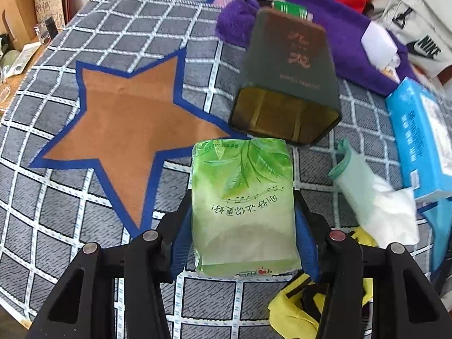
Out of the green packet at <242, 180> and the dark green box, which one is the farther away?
the dark green box
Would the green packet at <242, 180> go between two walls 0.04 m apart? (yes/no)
no
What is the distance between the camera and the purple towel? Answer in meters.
0.335 m
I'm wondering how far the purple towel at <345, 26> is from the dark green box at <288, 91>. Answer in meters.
0.322 m
